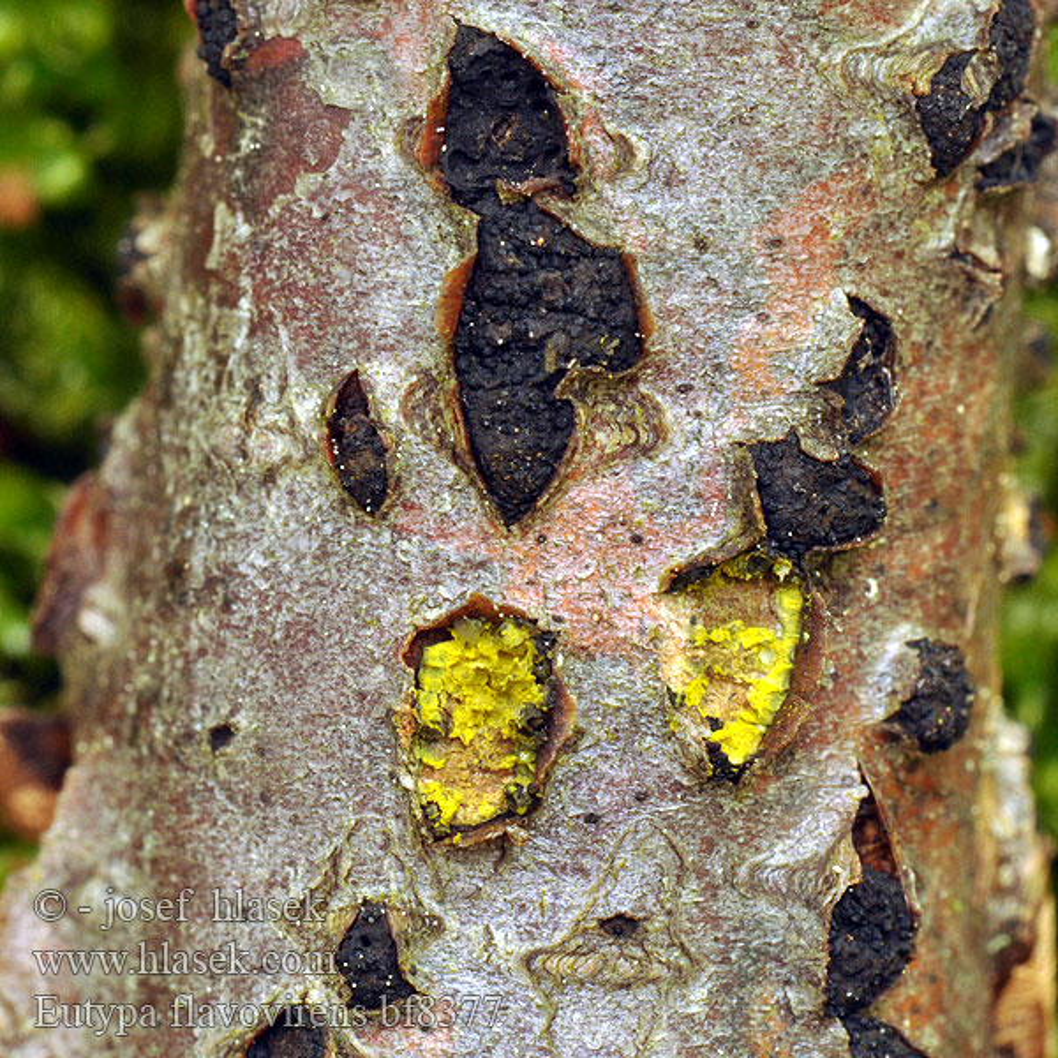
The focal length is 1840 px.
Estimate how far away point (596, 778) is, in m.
0.047
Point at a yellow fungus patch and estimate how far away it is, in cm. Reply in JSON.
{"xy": [734, 655], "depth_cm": 4.8}
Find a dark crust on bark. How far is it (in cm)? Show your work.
Position in the image: (522, 274)
Edges: (494, 37), (533, 506)
Span in pixels = √((533 - 494)² + (506 - 37)²) = 471 px
Real span ≈ 1.2 cm
Distance = focal length × real span / span in pixels = 1840 × 1.2 / 471 = 4.7 cm
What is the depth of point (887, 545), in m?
0.050
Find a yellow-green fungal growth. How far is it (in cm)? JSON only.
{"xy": [480, 722], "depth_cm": 4.7}
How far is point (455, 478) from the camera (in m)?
0.047
